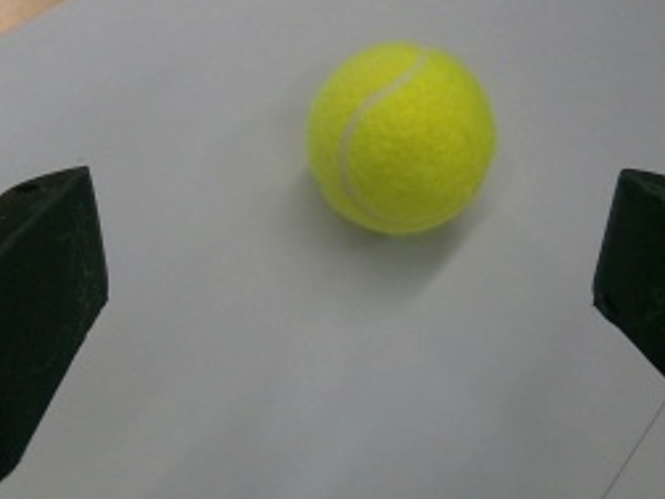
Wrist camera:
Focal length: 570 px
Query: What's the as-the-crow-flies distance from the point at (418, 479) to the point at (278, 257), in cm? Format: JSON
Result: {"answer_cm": 9.1}
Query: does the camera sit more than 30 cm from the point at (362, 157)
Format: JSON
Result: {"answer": false}
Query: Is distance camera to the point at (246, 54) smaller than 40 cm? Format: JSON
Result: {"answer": true}
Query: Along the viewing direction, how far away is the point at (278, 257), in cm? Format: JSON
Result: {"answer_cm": 21.5}
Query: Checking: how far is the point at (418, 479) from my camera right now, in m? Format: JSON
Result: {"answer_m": 0.186}
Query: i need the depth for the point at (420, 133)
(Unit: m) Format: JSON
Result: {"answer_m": 0.177}
